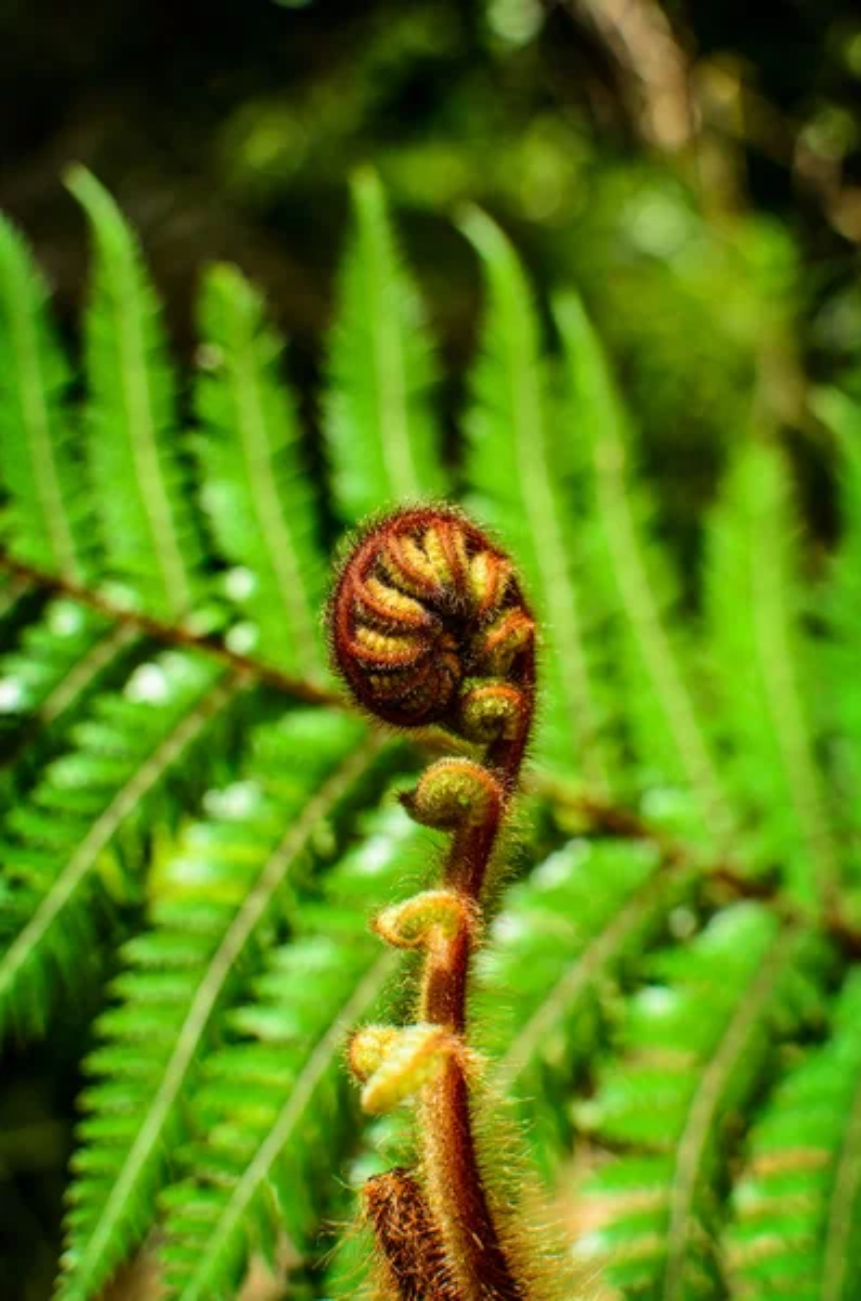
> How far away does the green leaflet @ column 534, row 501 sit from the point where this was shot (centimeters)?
Approx. 32.0 cm.
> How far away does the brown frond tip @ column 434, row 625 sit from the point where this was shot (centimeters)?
Approx. 22.0 cm.
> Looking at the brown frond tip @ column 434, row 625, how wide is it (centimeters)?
Approx. 2.9 cm.
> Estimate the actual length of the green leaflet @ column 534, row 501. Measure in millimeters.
Approx. 103 mm.
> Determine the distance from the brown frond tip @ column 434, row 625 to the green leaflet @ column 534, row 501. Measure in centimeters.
Approx. 10.4 cm.
